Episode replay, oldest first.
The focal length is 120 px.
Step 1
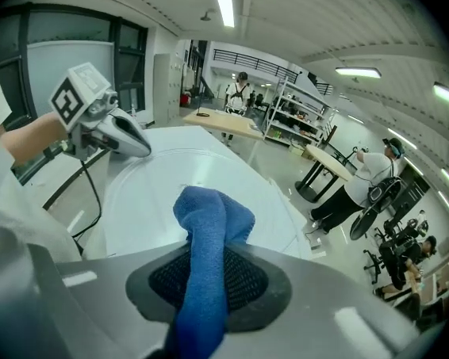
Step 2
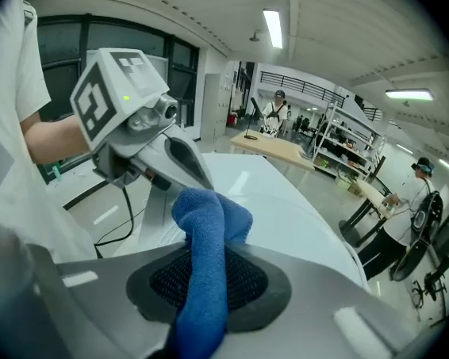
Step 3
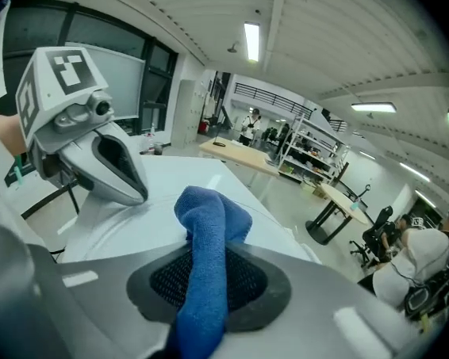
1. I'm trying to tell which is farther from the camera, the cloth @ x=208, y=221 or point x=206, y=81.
Point x=206, y=81.
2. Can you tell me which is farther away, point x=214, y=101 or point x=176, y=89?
Point x=214, y=101.
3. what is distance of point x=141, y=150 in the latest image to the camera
222cm.
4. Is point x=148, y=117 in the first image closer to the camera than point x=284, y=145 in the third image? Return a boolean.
True
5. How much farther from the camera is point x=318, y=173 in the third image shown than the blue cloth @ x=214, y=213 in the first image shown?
333cm.
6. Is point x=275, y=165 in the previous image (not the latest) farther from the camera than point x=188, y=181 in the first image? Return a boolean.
True
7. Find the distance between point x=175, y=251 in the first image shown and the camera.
7cm.
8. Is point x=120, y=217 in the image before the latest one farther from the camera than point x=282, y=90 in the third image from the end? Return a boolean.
False
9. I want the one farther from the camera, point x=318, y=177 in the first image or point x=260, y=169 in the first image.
Point x=318, y=177 in the first image.
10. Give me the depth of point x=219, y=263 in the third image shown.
7cm.
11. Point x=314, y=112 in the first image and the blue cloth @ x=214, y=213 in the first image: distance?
467cm.
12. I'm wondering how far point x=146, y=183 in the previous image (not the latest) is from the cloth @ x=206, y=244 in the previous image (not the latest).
195cm.
